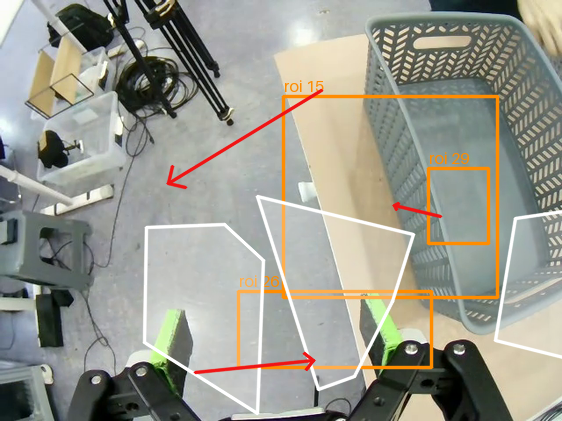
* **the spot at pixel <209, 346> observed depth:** 3.9 feet.
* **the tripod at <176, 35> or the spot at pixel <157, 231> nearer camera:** The tripod at <176, 35>.
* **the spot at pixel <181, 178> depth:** 4.5 feet.
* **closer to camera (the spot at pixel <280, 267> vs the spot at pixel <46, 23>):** The spot at pixel <280, 267>.
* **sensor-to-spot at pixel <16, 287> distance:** 4.5 feet.
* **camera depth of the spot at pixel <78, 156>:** 4.8 feet.
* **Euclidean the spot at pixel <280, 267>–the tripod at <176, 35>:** 3.0 feet.
